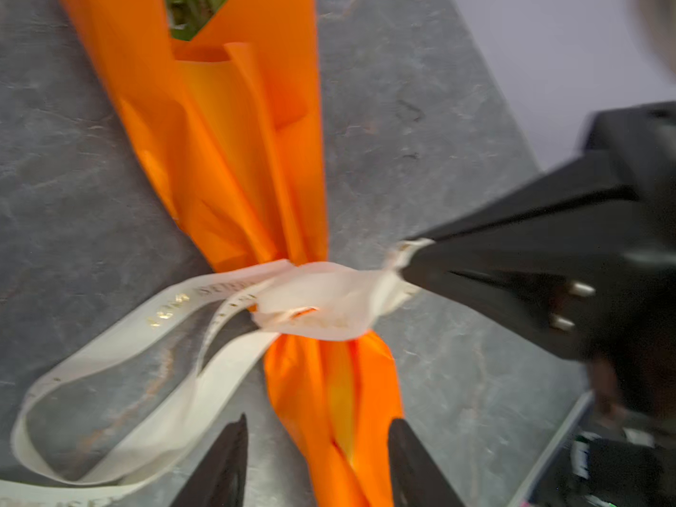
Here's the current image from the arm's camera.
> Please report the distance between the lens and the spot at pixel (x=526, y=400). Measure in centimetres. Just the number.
39.2
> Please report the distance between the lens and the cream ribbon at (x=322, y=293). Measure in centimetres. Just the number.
18.6
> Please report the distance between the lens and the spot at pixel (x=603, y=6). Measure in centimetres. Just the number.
48.6
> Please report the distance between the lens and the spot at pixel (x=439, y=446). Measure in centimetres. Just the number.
31.7
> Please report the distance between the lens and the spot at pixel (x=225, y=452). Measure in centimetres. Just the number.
7.5
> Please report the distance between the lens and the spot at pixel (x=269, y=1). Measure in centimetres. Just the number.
23.8
